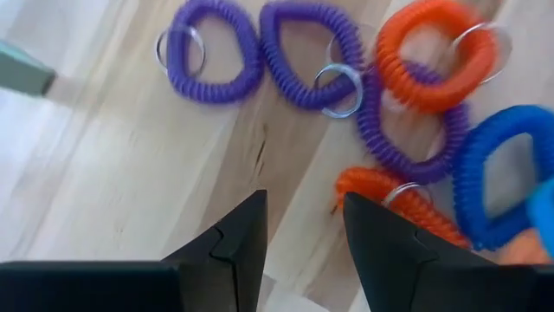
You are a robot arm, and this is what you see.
In a swap of the purple coil @ (214, 94) and the orange coil @ (435, 98), is the orange coil @ (435, 98)'s trip across the image toward the left or right?
left
If you tore the picture into two strips with a vertical tear separating the purple coil @ (214, 94) from the blue coil @ (528, 120), which strip would the blue coil @ (528, 120) be on, the right or left strip?
right
Would the orange coil @ (435, 98) mostly fit inside a crop of the image's left half?
no
In an unaltered print of this photo, which half, left or right, should you tell a friend to check for the blue coil @ (528, 120)?
right
